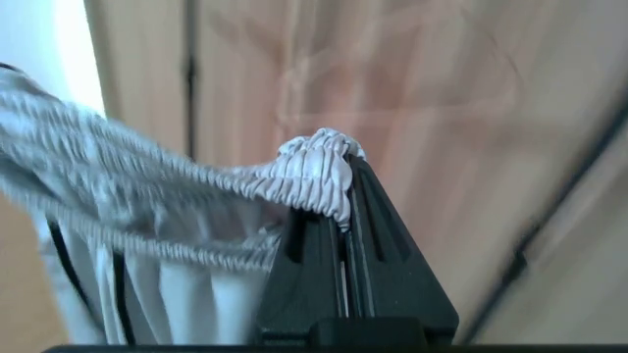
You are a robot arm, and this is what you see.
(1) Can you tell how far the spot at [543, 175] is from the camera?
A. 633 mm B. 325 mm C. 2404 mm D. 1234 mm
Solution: A
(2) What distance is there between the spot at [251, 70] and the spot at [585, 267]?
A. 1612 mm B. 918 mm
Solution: B
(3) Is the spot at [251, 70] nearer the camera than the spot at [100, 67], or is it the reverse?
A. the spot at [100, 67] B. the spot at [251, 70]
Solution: B
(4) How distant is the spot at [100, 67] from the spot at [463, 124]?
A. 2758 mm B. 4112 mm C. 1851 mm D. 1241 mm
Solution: D
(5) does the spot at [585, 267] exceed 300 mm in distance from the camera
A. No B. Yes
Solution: B
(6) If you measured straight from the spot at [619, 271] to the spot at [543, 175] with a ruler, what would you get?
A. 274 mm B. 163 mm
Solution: A
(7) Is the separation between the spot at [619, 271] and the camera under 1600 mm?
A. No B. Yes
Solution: B
